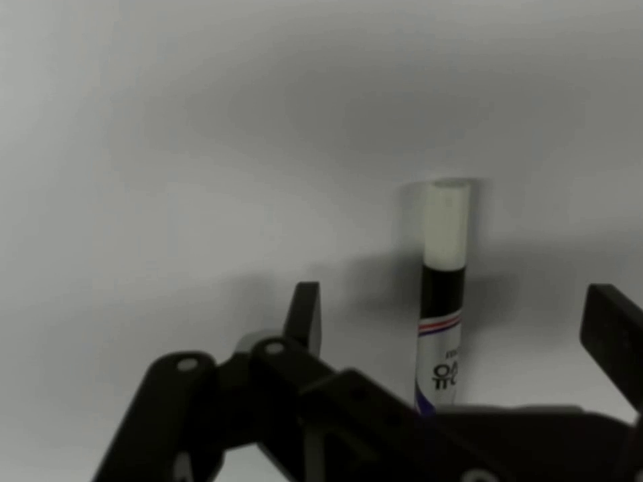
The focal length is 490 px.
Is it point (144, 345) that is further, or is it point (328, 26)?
point (144, 345)

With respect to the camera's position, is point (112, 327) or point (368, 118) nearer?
point (368, 118)

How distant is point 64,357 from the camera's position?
197 mm

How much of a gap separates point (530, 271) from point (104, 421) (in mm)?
178

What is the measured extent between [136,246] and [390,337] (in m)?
0.10

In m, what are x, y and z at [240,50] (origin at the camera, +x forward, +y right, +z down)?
(0.155, -0.025, -0.059)

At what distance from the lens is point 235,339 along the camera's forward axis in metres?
0.19

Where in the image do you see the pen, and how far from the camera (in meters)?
[443,295], 0.168 meters

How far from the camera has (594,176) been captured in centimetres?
16.2

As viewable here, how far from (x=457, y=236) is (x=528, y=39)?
6.5cm

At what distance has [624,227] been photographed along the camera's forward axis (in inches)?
6.59

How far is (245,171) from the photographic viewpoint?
0.17 meters

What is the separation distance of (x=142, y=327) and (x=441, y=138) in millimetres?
129

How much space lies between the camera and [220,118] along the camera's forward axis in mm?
163

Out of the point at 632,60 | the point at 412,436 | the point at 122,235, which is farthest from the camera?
the point at 122,235

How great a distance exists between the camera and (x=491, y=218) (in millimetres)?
169

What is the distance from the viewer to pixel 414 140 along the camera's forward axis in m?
0.16

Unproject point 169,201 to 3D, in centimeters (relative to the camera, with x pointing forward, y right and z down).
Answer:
(17.3, -5.2, -1.3)
